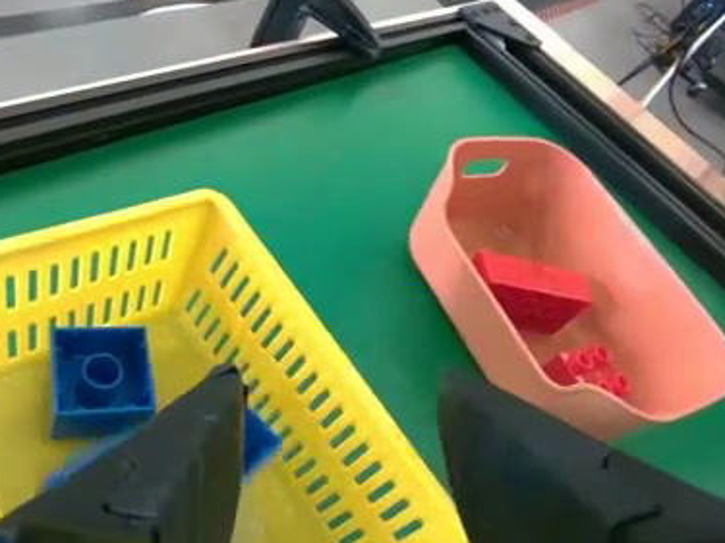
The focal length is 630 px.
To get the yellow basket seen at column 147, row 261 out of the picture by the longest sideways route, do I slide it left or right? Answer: right
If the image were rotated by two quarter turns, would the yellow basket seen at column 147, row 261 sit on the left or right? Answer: right
